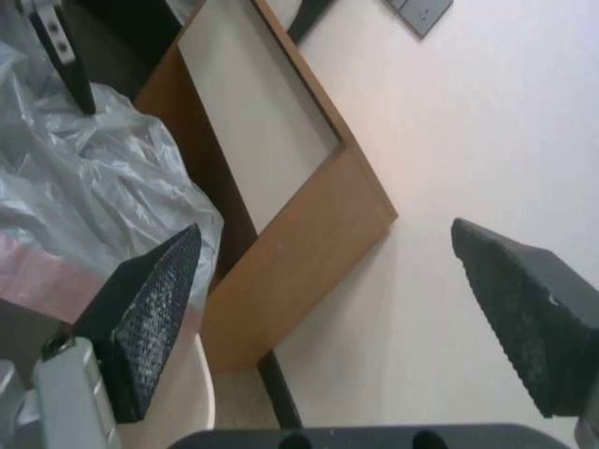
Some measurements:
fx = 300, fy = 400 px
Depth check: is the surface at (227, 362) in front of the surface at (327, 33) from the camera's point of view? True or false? True
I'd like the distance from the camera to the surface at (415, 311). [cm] 62.3
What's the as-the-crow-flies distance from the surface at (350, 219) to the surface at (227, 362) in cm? 34.8
